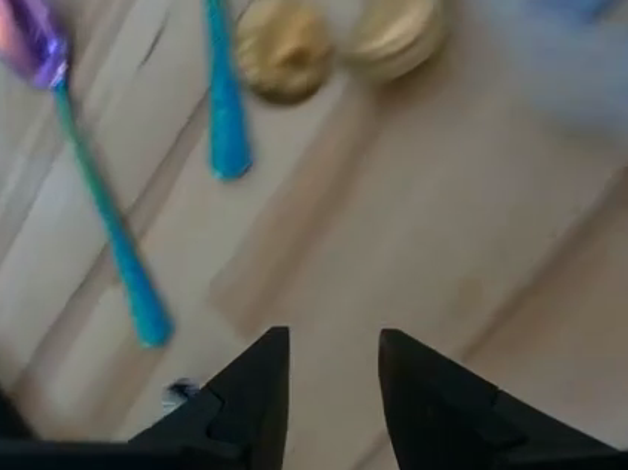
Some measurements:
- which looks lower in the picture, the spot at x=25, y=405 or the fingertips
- the spot at x=25, y=405
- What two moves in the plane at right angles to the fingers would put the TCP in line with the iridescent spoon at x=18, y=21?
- left: 137 millimetres, up: 88 millimetres
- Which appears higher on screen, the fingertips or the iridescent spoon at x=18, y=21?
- the iridescent spoon at x=18, y=21
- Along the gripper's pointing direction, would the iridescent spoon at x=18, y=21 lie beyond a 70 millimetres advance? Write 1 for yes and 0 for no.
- 1
